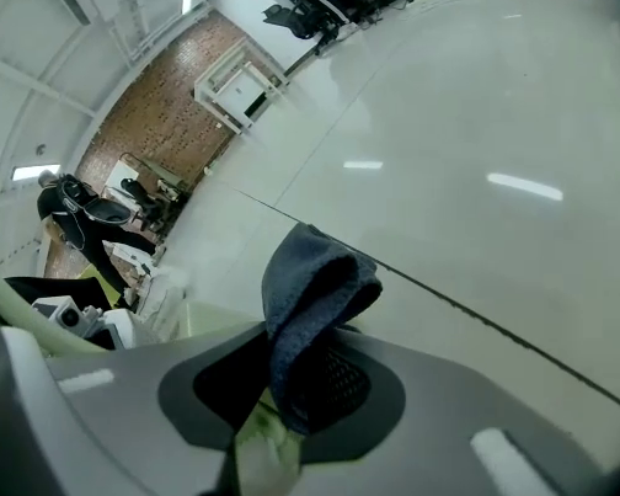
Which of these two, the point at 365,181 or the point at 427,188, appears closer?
the point at 427,188

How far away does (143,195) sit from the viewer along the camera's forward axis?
2371 mm

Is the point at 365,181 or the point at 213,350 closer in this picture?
the point at 213,350

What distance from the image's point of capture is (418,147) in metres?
0.18

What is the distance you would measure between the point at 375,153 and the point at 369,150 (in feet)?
0.05

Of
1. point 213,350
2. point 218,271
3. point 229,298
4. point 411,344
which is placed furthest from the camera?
point 218,271

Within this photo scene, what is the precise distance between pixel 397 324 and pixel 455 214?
0.10m

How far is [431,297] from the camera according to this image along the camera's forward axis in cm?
12.1

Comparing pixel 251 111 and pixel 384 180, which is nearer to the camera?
pixel 384 180

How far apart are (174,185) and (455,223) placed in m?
4.00

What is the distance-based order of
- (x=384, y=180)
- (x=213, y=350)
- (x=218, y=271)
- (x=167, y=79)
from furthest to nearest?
(x=167, y=79) → (x=218, y=271) → (x=384, y=180) → (x=213, y=350)

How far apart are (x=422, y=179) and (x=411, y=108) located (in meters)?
0.14

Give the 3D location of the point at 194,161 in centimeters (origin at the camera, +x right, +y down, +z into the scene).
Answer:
(-232.6, -175.1, 312.6)

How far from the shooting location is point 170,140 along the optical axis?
2720 mm

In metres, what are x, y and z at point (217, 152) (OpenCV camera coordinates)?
(-1.905, -1.994, 3.274)

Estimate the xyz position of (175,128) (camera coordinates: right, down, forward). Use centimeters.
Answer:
(-261.5, -234.5, 267.0)

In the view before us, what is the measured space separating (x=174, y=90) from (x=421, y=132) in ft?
14.96

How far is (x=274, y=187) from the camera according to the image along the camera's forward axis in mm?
383

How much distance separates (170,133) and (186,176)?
0.95m

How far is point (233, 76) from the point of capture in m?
2.50

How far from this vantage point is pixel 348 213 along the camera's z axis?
0.21m

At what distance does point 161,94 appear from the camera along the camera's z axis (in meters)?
2.24

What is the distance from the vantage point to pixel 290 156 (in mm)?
407
